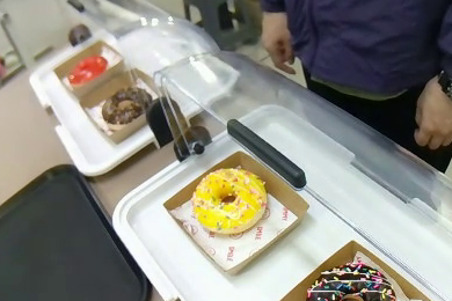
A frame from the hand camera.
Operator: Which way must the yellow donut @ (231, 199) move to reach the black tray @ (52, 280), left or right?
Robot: Left
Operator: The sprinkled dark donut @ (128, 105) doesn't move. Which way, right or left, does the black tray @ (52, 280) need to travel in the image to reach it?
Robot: Right
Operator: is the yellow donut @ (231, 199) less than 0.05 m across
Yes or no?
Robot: No
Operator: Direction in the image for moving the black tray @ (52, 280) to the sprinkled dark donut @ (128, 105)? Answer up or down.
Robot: Up
